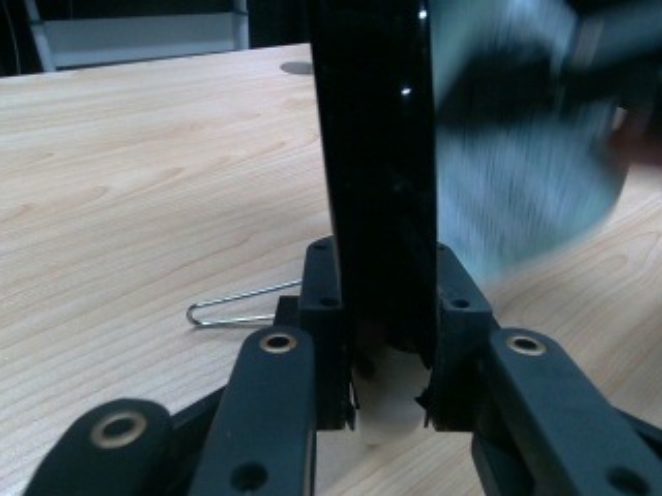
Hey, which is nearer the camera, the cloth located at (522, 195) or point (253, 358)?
point (253, 358)
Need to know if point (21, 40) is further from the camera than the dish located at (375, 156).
yes
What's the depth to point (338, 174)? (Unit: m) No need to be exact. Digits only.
0.07
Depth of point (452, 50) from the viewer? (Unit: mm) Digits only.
124
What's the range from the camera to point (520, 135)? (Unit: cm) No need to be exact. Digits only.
13
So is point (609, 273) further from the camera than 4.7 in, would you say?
yes
